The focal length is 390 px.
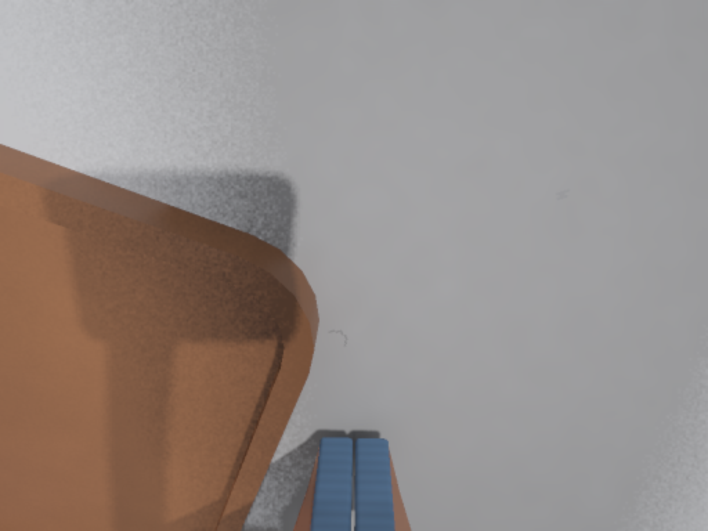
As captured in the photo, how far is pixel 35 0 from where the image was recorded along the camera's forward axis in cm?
6.7

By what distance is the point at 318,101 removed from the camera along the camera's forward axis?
7.3 centimetres

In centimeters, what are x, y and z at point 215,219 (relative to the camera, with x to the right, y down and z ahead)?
(-3.0, -1.0, 8.3)

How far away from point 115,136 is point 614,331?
0.119m

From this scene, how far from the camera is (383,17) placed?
0.067 meters

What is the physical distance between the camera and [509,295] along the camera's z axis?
90mm

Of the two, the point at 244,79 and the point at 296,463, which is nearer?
the point at 244,79

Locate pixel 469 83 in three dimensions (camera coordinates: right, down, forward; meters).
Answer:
(0.021, -0.034, 0.071)

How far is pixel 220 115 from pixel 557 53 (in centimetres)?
6.3

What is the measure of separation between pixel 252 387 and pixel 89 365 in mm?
40

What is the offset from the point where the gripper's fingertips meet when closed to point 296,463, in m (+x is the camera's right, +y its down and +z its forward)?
(-0.017, 0.005, 0.007)

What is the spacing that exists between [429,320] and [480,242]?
0.022 metres

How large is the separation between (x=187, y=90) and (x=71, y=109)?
2.3 centimetres

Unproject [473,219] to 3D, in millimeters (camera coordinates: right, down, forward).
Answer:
(25, -10, 82)

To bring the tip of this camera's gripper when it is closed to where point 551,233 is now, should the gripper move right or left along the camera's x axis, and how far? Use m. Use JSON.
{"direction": "right", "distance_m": 0.042}

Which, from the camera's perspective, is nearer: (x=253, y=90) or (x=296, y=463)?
(x=253, y=90)

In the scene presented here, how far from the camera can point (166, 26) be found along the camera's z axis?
0.224ft

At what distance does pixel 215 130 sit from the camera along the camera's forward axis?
0.075 metres

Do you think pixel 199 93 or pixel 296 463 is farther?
pixel 296 463

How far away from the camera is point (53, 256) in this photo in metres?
0.084

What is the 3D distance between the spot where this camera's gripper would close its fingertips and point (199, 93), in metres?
0.096

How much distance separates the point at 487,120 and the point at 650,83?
3.0 cm

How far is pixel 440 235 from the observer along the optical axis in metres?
0.084

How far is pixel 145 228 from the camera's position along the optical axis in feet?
0.235
